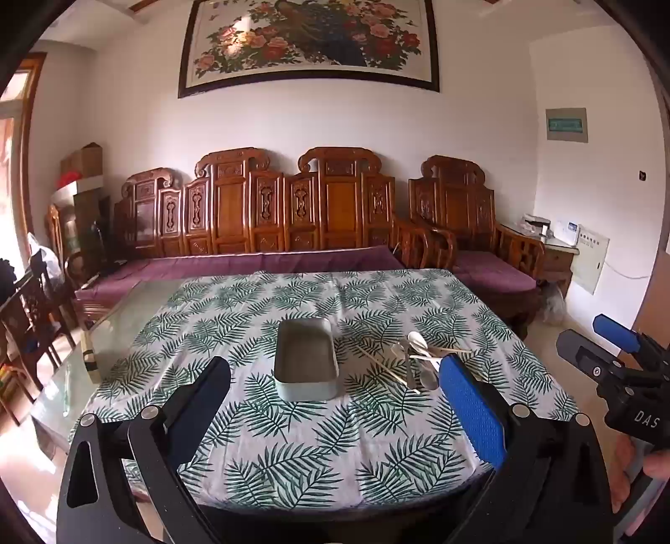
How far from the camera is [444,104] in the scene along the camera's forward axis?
135.8 centimetres

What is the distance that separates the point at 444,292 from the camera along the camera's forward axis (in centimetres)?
85.2

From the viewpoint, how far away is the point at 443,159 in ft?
4.89

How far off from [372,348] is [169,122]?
192.3 cm

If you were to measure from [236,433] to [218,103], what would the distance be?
1825mm

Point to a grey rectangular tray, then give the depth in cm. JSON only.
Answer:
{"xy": [306, 360], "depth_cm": 55.3}

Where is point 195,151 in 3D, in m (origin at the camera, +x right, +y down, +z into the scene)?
(-0.944, -0.907, 1.390)

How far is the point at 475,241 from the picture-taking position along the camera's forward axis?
163.2 centimetres

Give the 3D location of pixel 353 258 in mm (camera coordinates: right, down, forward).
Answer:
(104, -143, 1411)

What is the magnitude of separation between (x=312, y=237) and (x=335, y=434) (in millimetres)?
1321

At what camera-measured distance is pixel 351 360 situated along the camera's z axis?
561 mm

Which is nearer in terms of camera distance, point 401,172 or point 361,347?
point 361,347

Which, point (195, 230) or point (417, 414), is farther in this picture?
point (195, 230)

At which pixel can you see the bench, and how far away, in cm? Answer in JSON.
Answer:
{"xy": [237, 263], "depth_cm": 137.5}

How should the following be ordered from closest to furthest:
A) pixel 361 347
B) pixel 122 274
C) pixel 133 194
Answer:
pixel 361 347 → pixel 122 274 → pixel 133 194

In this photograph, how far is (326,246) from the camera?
1598 mm

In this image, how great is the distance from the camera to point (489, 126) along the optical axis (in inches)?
55.65

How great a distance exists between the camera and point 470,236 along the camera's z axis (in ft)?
5.33

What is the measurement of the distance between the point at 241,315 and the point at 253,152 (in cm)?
118.3
